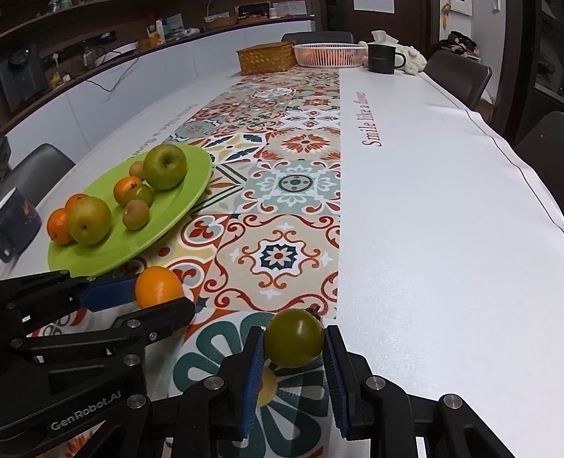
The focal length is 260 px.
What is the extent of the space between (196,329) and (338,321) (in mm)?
90

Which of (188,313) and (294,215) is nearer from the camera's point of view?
(188,313)

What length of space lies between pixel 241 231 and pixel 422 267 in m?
0.143

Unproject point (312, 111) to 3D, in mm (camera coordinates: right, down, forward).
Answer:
(49, -198, 409)

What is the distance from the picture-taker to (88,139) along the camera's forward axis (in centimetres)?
93.9

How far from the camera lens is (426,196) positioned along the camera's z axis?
222mm

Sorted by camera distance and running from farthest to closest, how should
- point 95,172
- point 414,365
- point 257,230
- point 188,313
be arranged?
point 95,172
point 257,230
point 188,313
point 414,365

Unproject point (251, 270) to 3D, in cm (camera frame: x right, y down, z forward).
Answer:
(-2.2, 2.9, 18.4)

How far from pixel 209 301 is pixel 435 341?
14.9 cm

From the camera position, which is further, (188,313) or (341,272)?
(341,272)

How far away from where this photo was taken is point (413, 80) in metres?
0.615

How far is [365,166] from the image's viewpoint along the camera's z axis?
267mm

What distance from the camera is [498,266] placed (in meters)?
0.156

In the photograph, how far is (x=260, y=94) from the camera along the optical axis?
1.763ft

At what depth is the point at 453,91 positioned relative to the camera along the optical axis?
0.542 m

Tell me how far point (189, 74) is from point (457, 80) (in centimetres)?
178.5

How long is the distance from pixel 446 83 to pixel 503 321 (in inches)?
29.69

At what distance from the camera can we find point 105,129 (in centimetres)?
102.4

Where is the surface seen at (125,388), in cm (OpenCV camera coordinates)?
(-5.8, 5.5, 7.0)

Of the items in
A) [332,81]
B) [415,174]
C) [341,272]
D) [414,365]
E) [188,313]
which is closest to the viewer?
[414,365]

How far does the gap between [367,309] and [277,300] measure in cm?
5.8

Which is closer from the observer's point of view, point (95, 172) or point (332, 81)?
point (95, 172)

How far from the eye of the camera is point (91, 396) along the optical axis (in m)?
0.057
